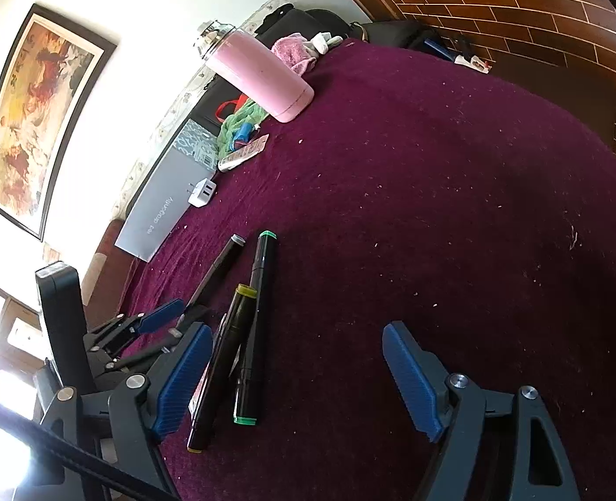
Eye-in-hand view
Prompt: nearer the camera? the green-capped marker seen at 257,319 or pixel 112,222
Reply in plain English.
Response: Depth-wise, of the green-capped marker seen at 257,319 and pixel 112,222, the nearer is the green-capped marker seen at 257,319.

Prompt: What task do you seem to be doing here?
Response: I seem to be picking up or arranging markers.

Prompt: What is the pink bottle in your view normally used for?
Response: It is normally used for carrying and drinking liquids such as water.

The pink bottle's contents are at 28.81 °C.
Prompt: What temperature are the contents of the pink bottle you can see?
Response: The contents of the pink bottle are at 28.81 °C.

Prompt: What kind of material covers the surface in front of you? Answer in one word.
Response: Fabric

